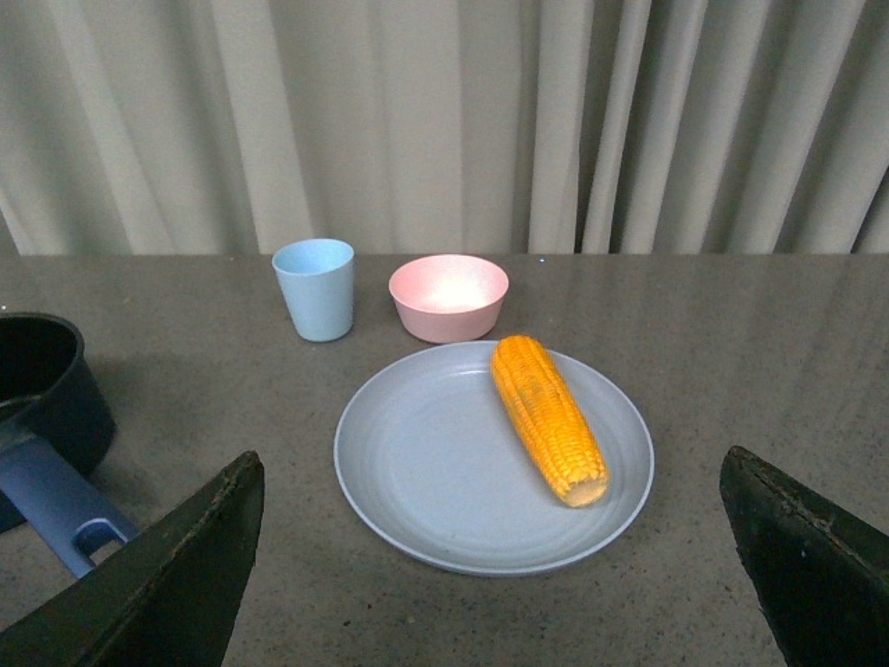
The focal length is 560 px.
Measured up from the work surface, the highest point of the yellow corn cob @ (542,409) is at fifty-four millimetres.
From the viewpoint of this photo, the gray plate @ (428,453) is four hundred eighteen millimetres away.
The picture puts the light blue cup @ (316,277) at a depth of four hundred ninety-nine millimetres.
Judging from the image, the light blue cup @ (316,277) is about one hundred three millimetres long.
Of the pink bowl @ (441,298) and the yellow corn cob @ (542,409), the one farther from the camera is the pink bowl.
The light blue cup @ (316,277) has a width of sixty-seven millimetres.
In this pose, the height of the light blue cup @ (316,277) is eighty-three millimetres.
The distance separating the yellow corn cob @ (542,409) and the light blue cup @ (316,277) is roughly two hundred thirty-eight millimetres.
